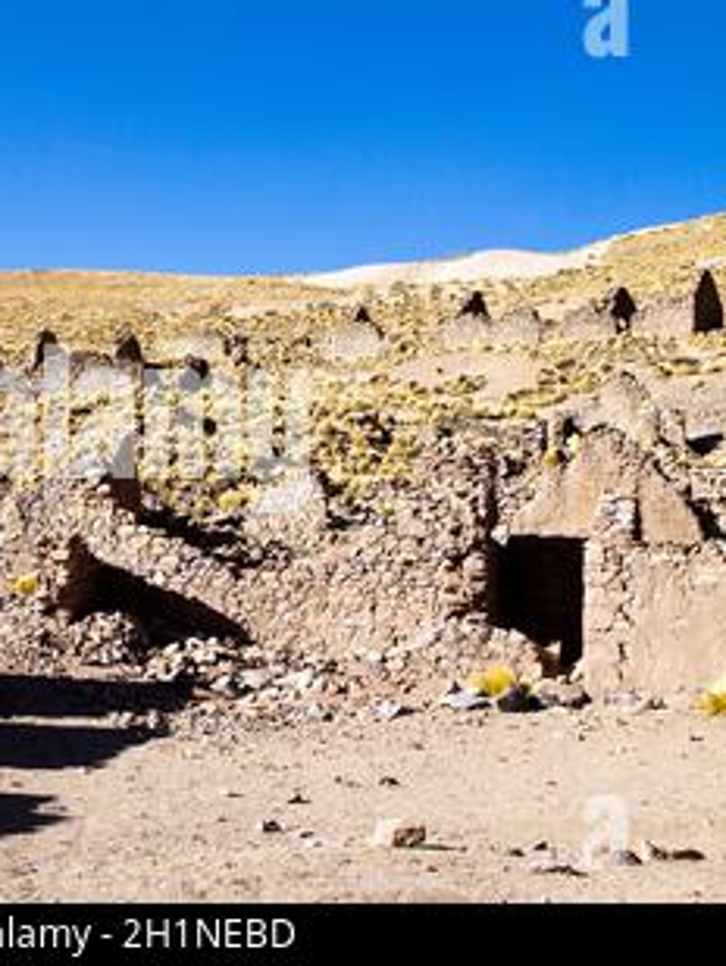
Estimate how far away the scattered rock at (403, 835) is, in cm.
850.8
